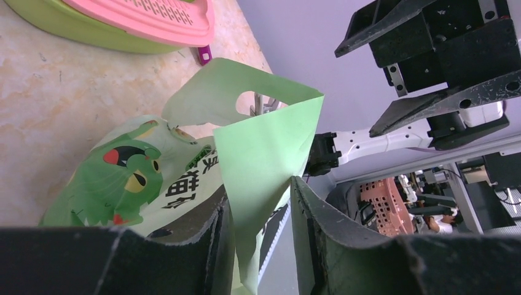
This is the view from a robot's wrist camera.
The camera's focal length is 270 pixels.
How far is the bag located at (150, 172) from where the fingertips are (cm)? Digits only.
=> 12.7
